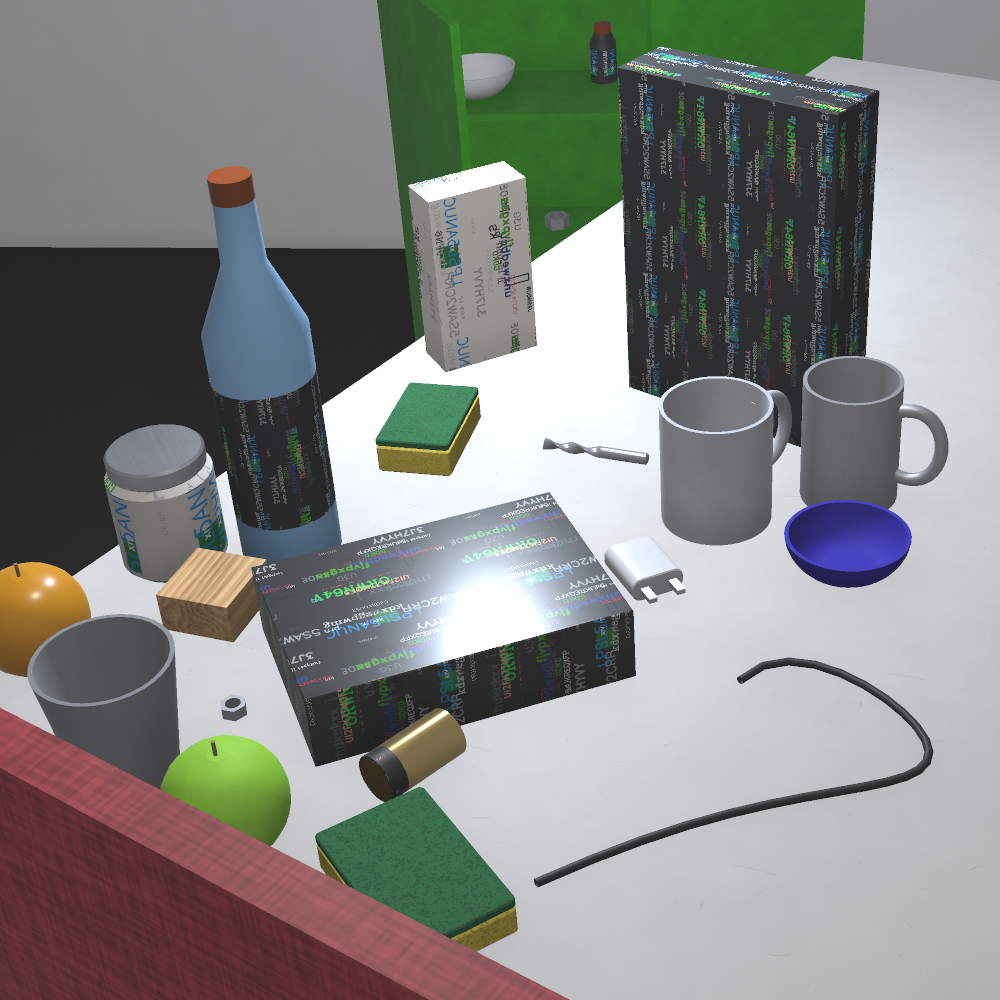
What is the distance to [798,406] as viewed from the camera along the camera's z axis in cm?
133.8

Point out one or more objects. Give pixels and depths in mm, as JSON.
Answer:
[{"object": "cup", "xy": [105, 674], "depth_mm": 1084}, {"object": "block", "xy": [210, 595], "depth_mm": 1194}]

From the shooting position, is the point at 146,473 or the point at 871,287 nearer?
the point at 146,473

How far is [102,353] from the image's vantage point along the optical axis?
11.097 ft

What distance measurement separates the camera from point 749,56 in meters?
2.59

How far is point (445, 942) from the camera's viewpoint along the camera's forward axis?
46.7cm

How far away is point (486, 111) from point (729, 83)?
165.3 centimetres

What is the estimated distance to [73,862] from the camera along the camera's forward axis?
54.3 centimetres

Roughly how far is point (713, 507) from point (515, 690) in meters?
0.23

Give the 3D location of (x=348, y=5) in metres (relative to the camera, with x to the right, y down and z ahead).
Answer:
(-0.304, -0.993, 3.408)

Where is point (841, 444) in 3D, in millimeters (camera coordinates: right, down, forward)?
(249, -40, 1235)

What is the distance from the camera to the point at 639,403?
143.3 centimetres

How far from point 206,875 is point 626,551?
29.62 inches

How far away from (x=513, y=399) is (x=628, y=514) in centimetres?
20.5

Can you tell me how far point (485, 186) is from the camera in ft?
4.69

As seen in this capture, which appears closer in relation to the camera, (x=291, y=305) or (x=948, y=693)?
(x=948, y=693)

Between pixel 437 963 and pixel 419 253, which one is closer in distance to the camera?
pixel 437 963

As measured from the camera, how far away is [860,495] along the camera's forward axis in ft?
4.12
